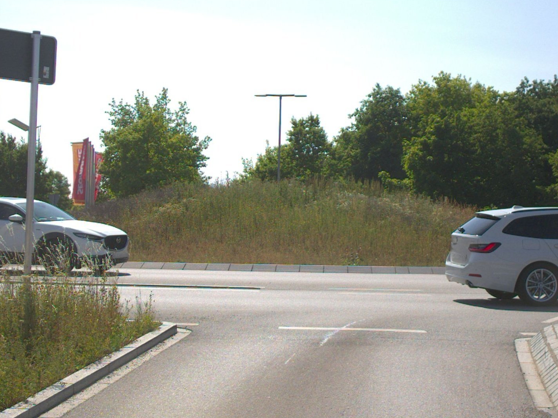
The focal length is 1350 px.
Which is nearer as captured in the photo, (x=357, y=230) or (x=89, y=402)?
(x=89, y=402)

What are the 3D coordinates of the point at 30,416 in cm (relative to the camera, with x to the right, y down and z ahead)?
(-157, 131, 851)

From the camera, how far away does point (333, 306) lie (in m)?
18.5

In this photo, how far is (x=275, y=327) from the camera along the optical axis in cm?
1502

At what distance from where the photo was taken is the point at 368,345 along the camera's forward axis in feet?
44.5

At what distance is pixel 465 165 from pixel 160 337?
2671 inches

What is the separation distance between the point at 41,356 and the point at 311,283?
46.4 ft

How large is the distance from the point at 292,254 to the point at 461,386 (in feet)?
75.9

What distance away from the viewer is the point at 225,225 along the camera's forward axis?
38339 millimetres

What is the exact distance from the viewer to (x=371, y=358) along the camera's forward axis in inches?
491

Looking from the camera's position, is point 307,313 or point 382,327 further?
point 307,313

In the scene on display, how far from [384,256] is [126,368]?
2346 centimetres

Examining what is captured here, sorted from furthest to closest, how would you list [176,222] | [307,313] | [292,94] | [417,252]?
[292,94] → [176,222] → [417,252] → [307,313]

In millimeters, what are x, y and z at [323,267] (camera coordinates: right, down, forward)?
(966, 1253, 29012)

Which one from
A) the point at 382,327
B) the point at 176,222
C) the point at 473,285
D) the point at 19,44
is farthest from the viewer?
the point at 176,222

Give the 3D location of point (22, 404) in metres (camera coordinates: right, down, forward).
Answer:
(-1.68, 1.28, 8.83)

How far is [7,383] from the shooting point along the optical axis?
8939 mm

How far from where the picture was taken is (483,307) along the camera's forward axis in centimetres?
1909

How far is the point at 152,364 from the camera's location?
11696 millimetres

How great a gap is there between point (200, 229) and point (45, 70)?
81.4 ft

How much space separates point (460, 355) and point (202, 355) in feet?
8.28

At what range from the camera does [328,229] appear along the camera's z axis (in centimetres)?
3641

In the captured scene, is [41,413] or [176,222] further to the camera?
[176,222]
